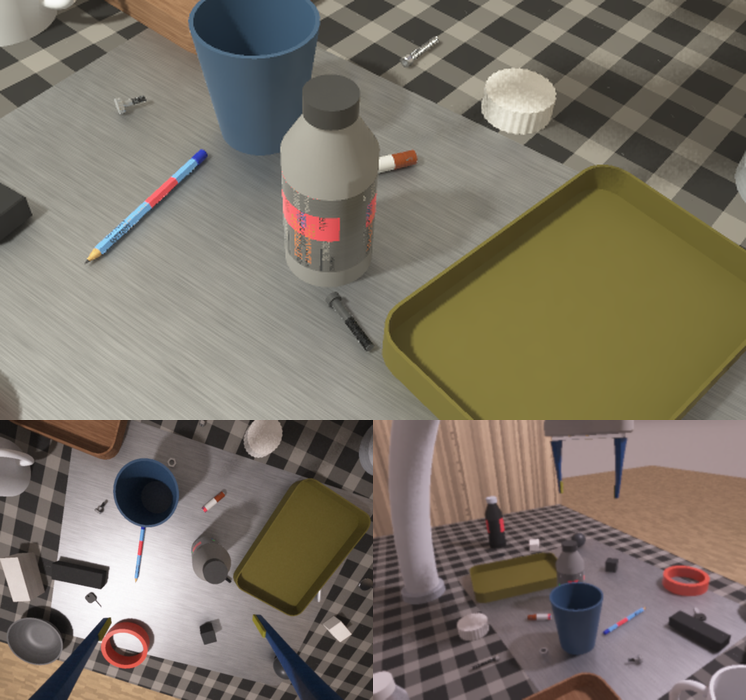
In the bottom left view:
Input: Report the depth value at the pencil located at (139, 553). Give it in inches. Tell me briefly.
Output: Estimated at 14.2 inches.
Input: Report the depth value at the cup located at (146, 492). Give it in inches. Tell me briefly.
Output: Estimated at 13.2 inches.
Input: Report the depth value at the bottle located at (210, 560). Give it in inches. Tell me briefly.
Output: Estimated at 9.6 inches.
